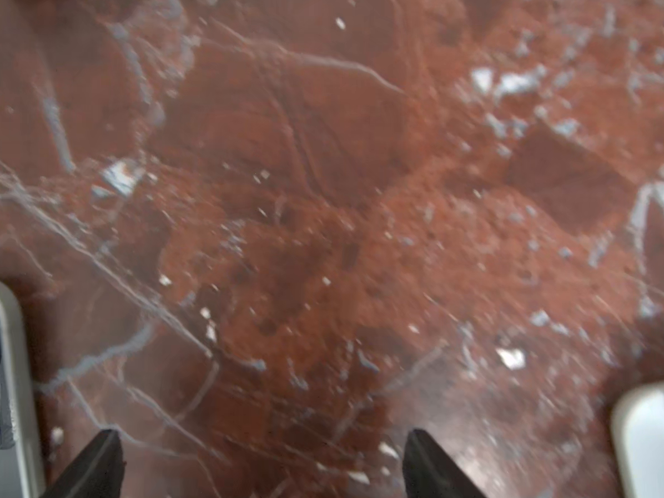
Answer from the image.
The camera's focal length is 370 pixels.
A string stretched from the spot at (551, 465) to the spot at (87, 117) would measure 165 millimeters.
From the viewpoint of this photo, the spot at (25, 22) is 102 millimeters away.
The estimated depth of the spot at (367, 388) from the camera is 112 millimeters.
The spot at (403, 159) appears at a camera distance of 112 millimeters.
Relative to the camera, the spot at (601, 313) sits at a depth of 117 millimeters.
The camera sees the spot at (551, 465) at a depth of 117 millimeters.
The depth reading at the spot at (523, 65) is 113 millimeters.
